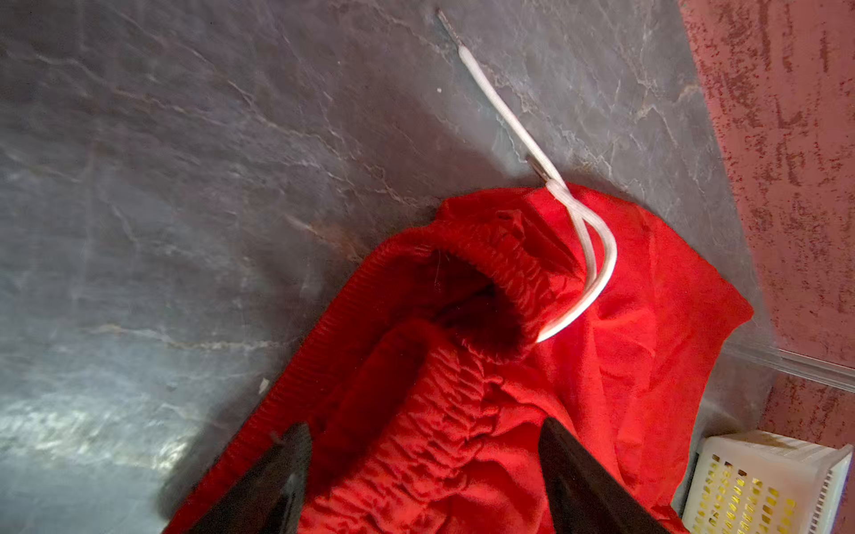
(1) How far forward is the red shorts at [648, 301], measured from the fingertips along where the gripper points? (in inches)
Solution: 5.3 in
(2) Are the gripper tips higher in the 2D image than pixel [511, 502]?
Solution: yes
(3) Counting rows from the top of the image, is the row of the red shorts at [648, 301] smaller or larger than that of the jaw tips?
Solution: smaller
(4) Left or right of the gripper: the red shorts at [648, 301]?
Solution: right
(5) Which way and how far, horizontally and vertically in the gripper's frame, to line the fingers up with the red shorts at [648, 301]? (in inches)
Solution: right by 7.0 in, then down by 1.6 in
